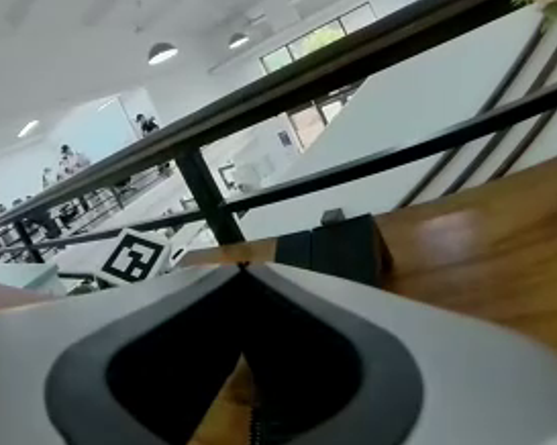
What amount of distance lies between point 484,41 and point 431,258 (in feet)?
5.969

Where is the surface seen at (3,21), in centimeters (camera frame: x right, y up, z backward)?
(-390.4, 252.4, -266.4)

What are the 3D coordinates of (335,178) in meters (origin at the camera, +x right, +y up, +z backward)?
(0.113, 0.083, -0.605)

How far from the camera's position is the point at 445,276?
38.3 cm

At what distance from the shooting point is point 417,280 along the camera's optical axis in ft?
1.320

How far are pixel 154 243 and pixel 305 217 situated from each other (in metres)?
2.271

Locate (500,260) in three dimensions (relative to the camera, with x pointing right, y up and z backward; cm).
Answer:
(26.5, -6.0, -35.1)

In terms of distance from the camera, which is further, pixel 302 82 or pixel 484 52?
pixel 484 52

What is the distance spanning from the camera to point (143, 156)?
0.744m

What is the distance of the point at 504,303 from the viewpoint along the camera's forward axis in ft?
1.014

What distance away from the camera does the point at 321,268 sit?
0.361 m

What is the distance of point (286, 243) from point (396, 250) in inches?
6.87

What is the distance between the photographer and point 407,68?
1.754 m

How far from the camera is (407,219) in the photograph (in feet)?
1.611

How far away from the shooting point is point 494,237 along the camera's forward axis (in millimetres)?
378

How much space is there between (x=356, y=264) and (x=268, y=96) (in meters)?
0.347

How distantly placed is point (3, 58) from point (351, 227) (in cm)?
542.1

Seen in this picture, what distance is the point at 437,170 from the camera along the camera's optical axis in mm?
1881

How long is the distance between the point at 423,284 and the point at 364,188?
6.313ft
